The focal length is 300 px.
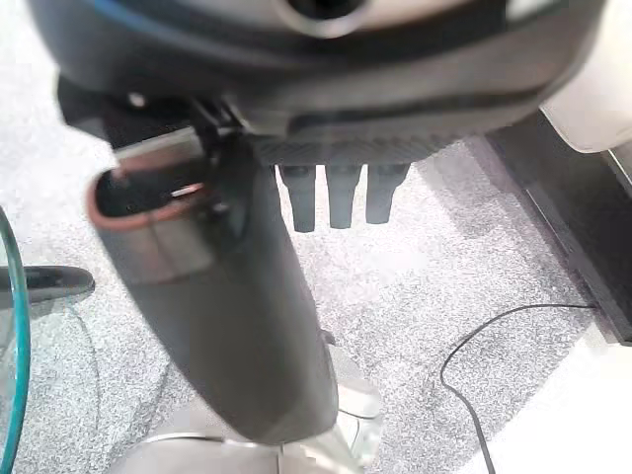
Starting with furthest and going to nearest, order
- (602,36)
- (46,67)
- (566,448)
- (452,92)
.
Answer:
(46,67)
(566,448)
(602,36)
(452,92)

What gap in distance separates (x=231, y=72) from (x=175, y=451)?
0.168 metres

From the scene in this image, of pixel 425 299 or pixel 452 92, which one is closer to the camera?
pixel 452 92

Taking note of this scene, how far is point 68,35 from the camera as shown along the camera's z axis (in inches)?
1.66

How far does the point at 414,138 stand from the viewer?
62mm

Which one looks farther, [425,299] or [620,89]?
[425,299]

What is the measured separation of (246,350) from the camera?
63mm

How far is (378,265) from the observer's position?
1.864 ft

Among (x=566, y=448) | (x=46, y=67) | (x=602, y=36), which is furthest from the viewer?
(x=46, y=67)

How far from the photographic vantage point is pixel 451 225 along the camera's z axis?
1.882ft

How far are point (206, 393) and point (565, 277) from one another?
2.257 ft

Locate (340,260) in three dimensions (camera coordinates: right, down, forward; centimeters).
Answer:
(4.7, 2.5, 57.3)

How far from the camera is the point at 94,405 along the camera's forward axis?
54.4 centimetres

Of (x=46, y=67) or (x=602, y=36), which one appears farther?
(x=46, y=67)

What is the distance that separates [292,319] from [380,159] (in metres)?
0.043

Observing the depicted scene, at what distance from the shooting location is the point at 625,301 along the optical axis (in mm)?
516

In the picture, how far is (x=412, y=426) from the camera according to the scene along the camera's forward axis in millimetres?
532

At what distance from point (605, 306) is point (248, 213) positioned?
73.3cm

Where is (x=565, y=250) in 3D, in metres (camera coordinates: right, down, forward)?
(0.469, 0.006, 0.560)

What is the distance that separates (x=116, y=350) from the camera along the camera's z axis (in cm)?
56.3

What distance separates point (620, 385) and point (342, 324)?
51.8cm

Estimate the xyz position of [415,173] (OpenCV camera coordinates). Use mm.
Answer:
(200, -148, 597)

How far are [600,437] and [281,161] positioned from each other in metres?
0.779
